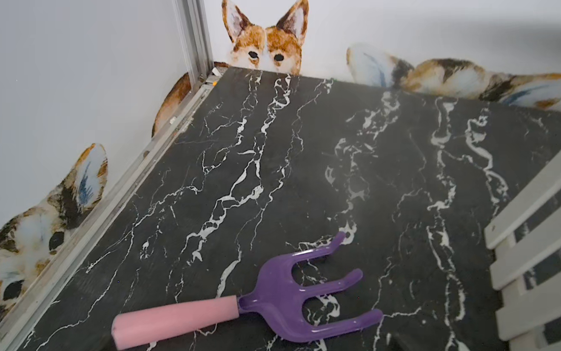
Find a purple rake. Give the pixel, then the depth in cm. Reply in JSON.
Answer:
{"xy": [250, 306], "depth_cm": 23.3}

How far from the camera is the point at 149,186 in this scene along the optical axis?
0.33m

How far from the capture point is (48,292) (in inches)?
10.06

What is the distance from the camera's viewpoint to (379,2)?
0.41 m

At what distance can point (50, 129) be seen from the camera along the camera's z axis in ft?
0.92

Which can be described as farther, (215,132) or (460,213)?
(215,132)

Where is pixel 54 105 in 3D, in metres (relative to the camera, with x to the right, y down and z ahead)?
(-0.238, -0.069, 0.280)

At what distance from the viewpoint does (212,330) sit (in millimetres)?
230

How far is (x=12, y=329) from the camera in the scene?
0.24 metres

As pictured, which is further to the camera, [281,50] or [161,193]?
[281,50]

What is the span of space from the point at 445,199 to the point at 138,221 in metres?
0.34

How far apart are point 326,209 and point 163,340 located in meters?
0.20

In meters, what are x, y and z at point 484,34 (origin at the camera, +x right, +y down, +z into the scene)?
(0.262, -0.170, 0.408)

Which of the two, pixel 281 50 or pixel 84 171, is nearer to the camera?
pixel 84 171

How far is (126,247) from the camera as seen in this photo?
0.28 meters

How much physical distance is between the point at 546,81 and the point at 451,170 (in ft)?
0.67

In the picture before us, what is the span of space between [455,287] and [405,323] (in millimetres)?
58

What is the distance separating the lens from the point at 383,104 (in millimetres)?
437
